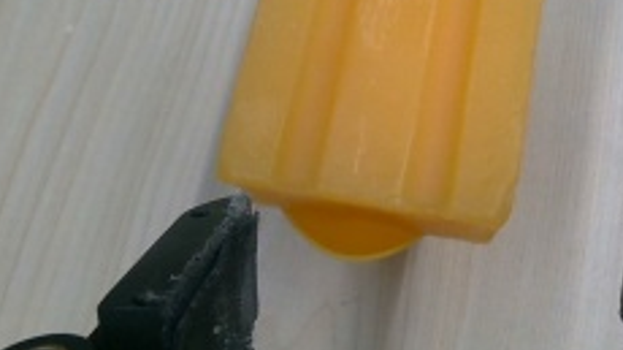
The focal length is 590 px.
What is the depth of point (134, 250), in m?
0.22
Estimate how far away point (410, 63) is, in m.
0.14
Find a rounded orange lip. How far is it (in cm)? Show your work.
Position in the image: (350, 229)
Opposite edges: (288, 217), (404, 246)
Span in the image = sqrt((404 - 288)^2 + (246 - 217)^2) = 120 px
Physical span: about 3.1 cm
Depth = focal length * physical span / span in the image = 590 * 3.1 / 120 = 15.2 cm
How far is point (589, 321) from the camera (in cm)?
20.7
